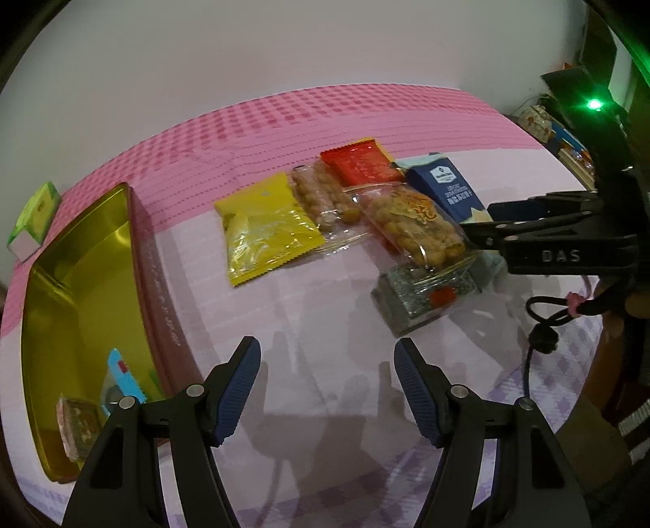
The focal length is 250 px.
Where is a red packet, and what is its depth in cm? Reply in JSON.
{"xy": [360, 164], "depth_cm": 20.1}
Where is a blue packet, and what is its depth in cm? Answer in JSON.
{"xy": [123, 375], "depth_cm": 11.0}
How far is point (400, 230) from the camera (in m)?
0.148
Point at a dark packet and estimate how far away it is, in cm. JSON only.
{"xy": [422, 294], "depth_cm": 14.0}
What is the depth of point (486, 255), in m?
0.147
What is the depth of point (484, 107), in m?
0.417
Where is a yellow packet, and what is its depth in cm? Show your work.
Pixel: (266, 227)
Edges: (225, 244), (303, 209)
Size in pixels = sqrt((303 - 225)**2 + (244 - 209)**2) = 85 px
True size ~ 6.5 cm
Distance from the camera = focal length * true size / size in pixels = 250 * 6.5 / 85 = 19.1 cm
